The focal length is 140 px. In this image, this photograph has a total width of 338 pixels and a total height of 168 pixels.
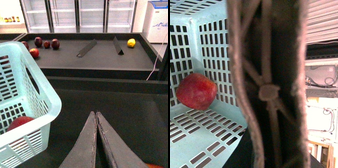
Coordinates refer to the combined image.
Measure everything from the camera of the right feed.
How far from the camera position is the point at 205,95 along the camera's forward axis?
278mm

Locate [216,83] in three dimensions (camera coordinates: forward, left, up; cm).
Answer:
(30.9, 8.3, 0.1)

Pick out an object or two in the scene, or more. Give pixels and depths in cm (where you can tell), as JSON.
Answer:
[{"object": "apple", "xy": [196, 91], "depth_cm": 26.8}, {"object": "handle", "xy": [268, 94]}]

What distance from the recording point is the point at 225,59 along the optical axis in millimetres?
283

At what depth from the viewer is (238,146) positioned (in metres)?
0.07

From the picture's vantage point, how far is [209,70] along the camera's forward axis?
0.31 meters

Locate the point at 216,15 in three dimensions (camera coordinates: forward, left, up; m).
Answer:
(0.270, 0.072, 0.134)

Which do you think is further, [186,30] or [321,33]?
[321,33]

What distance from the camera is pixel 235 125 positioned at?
285 millimetres

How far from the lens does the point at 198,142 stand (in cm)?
23.9

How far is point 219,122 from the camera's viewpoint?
29.1cm

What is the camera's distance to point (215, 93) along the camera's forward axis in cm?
30.4

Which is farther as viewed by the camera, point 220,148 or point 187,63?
point 187,63

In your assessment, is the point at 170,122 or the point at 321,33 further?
the point at 321,33

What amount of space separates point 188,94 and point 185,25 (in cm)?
14.5

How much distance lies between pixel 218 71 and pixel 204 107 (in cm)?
8.1

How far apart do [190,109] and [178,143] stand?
0.10 metres

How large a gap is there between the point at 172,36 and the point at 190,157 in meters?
0.23
